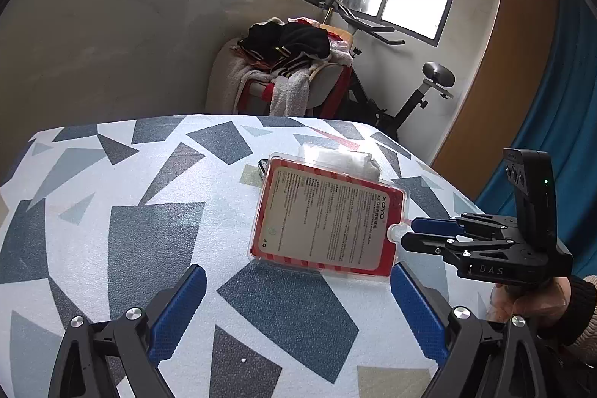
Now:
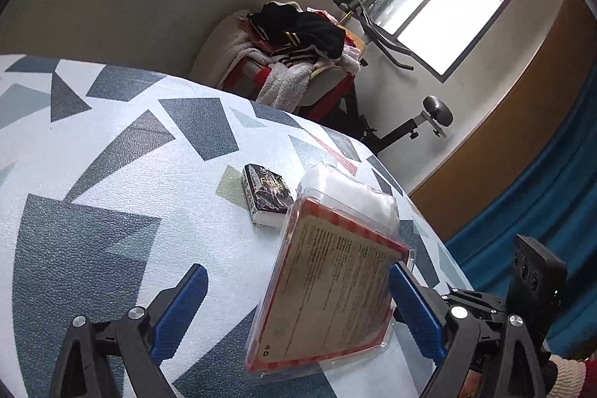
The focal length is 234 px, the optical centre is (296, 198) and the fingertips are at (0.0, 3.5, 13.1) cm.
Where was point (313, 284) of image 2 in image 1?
[291, 206]
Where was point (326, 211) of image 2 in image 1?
[292, 163]
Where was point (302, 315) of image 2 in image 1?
[286, 223]
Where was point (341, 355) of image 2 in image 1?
[335, 269]
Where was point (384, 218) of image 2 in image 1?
[357, 168]
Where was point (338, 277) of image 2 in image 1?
[312, 203]
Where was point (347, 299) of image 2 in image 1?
[325, 220]
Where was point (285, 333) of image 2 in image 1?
[276, 234]
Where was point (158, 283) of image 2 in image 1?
[207, 235]
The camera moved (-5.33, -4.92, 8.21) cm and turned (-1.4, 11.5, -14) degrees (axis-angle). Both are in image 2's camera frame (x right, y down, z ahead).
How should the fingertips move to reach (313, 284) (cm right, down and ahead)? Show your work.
Match in image 1: (291, 206)
Lens distortion: small
Corrected for the turn = (291, 206) rotated by (1.4, -11.5, 14) degrees = (243, 193)
Parallax in y = 193 - 284 = -91 px
Pixels from centre = 193 - 198 = -5 px
Depth = (focal length * move down - pixels from centre * move ahead) / parallax = (234 * (-4.92) - (-5) * 8.21) / (-91) = (-1151.28 - (-41.05)) / (-91) = -1110.23 / (-91) = 12.2 cm
Right of the camera: about 0.9 cm
Down from the camera: about 4.7 cm
From the fingertips = (right, down, depth) - fingertips = (0.9, 4.7, 12.2) - (0.0, 3.5, 13.1) = (0.9, 1.2, -0.9) cm
Is that point where the fingertips would close? yes
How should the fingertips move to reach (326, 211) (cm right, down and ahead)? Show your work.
Match in image 1: (292, 163)
Lens distortion: small
Corrected for the turn = (292, 163) rotated by (1.4, -11.5, 14) degrees = (254, 151)
Parallax in x = 254 - 326 = -72 px
Pixels from centre = 254 - 296 = -42 px
Depth = (focal length * move right - pixels from centre * move ahead) / parallax = (234 * (-5.33) - (-42) * 8.21) / (-72) = (-1247.22 - (-344.82)) / (-72) = -902.4 / (-72) = 12.5 cm
Right of the camera = (x - centre x) * depth / focal length = (326 - 296) * 12.5 / 234 = 1.6 cm
Down from the camera = (y - centre y) * depth / focal length = (211 - 198) * 12.5 / 234 = 0.7 cm
From the fingertips = (right, down, depth) - fingertips = (1.6, 0.7, 12.5) - (0.0, 3.5, 13.1) = (1.6, -2.8, -0.6) cm
Is that point where the fingertips would close? no
